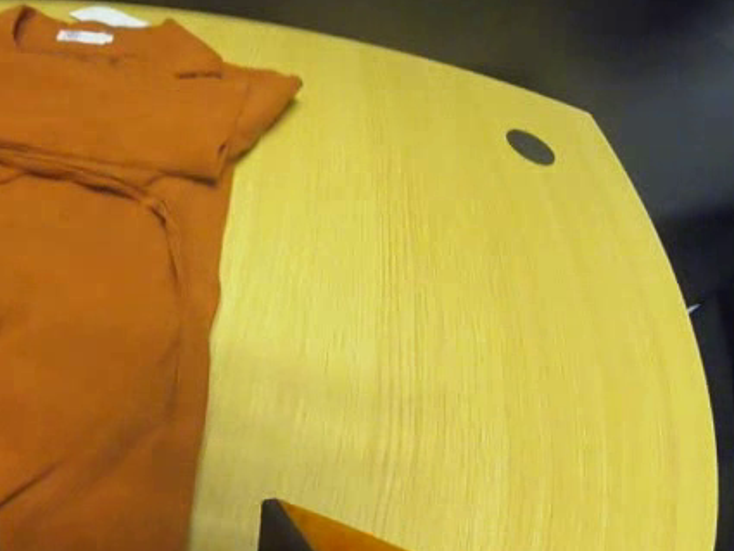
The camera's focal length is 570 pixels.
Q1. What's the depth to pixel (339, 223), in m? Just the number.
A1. 0.372

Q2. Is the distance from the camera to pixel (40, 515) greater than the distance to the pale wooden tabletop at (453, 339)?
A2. no

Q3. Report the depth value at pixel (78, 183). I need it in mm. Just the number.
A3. 307

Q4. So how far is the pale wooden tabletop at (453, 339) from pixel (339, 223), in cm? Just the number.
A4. 11.3

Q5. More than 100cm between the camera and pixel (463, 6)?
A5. no

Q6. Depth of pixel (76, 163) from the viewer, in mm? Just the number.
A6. 302

